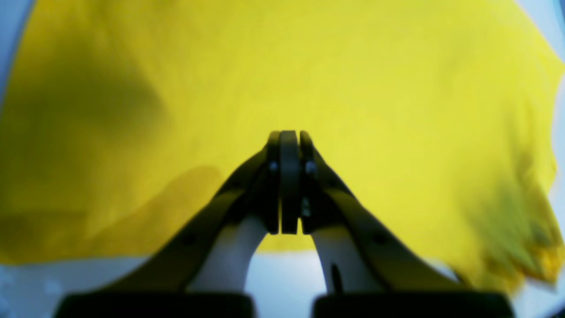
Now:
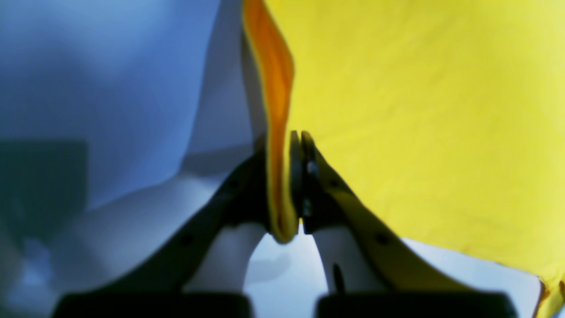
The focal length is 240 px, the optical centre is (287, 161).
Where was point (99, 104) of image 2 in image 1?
out of view
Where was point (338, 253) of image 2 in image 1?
on the gripper
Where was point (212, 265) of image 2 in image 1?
on the gripper
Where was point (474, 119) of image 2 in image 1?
hidden
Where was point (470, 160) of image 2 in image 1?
hidden
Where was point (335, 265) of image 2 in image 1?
on the gripper
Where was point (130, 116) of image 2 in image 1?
out of view
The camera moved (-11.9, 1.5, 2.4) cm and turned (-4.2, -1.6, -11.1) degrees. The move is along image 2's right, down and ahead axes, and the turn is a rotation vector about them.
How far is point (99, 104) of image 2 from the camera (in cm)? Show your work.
In image 1: out of view, so can't triangulate
Depth by eye ≈ 10.2 cm
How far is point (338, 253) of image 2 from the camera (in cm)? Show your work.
In image 1: it moves with the camera, so can't triangulate
Depth by eye ≈ 7.5 cm
